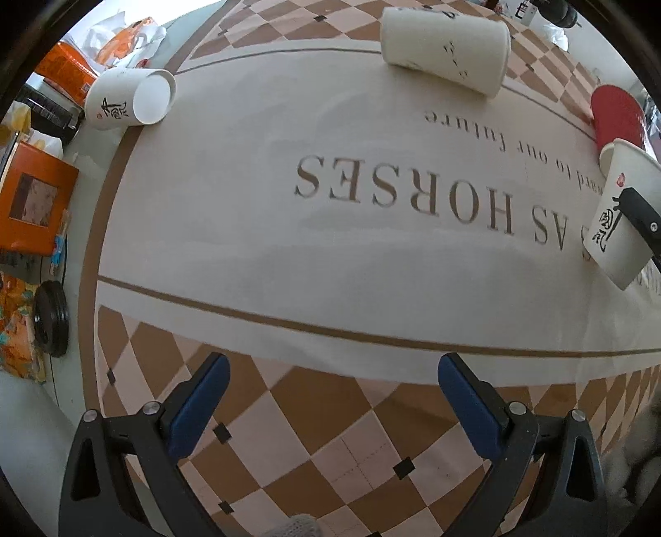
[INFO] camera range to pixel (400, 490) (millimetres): 124
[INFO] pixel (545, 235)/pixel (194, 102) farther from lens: pixel (194, 102)
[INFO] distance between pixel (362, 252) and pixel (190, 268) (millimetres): 108
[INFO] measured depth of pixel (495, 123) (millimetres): 138
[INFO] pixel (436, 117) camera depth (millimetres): 142
